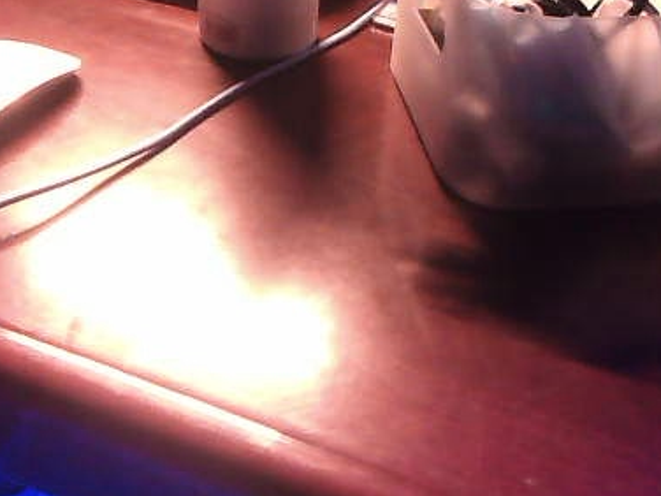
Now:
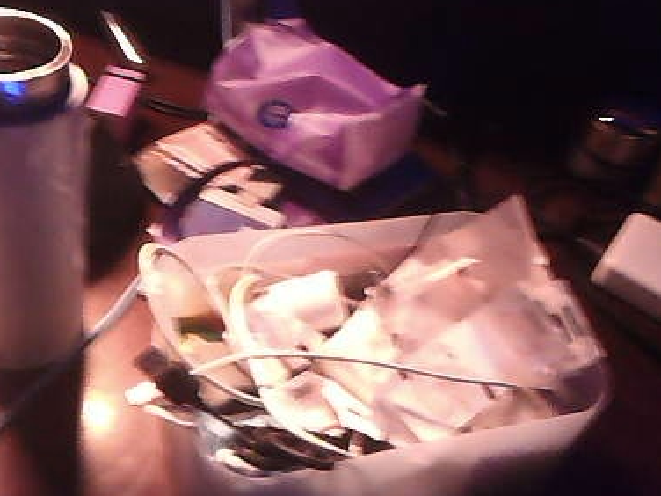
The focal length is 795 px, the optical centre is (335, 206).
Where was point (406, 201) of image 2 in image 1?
out of view
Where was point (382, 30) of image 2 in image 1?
out of view
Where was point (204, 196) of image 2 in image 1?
out of view
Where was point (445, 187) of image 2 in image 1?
out of view
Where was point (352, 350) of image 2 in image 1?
out of view
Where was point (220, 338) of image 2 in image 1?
out of view
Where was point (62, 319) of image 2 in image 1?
out of view
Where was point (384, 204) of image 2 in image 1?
out of view
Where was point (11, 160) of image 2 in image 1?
out of view
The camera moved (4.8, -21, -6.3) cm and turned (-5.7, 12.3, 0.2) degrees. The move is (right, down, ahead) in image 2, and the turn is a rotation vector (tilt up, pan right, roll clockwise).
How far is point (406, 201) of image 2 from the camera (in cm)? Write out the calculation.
In image 1: out of view, so can't triangulate
Depth by eye ≈ 62.0 cm
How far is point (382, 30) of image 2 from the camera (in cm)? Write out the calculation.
In image 1: out of view, so can't triangulate
Depth by eye ≈ 81.3 cm
